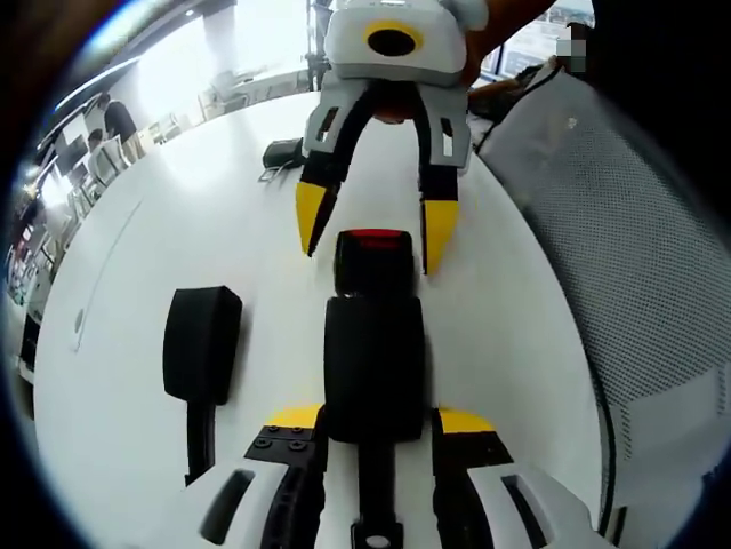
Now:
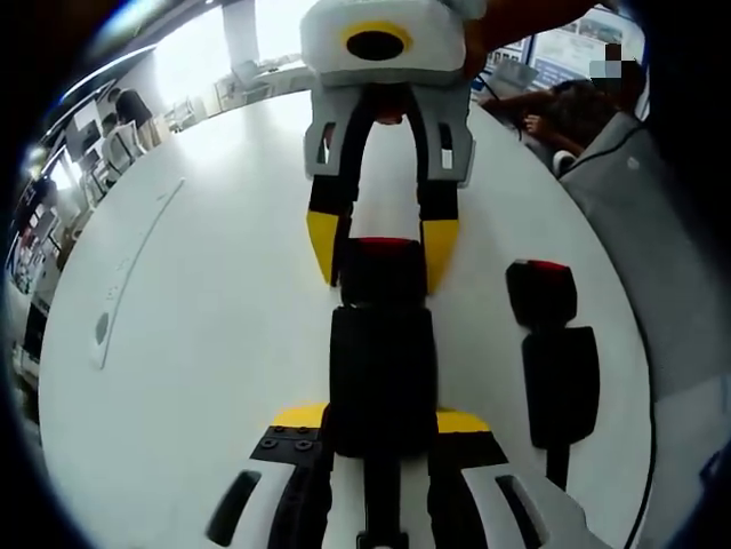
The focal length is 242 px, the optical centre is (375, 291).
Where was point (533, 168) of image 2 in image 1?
hidden
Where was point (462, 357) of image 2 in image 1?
[281, 318]
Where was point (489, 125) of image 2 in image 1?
hidden
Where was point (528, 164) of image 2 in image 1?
hidden
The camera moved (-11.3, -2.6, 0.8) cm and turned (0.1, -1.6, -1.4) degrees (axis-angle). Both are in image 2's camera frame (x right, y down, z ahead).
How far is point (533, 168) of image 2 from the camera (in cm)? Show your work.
Same point in image 1: hidden, so can't triangulate
Estimated depth ~ 26.9 cm
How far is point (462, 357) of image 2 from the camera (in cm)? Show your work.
Same point in image 1: (281, 318)
Lens distortion: small
Corrected for the turn = (281, 318) rotated by (-0.1, 1.6, 1.4) degrees = (288, 316)
Parallax in x = 288 - 462 = -174 px
Pixels from centre = 288 - 375 = -87 px
Depth = (focal length * move right - pixels from centre * move ahead) / parallax = (242 * (-11.3) - (-87) * 0.8) / (-174) = (-2734.6 - (-69.6)) / (-174) = -2665 / (-174) = 15.3 cm
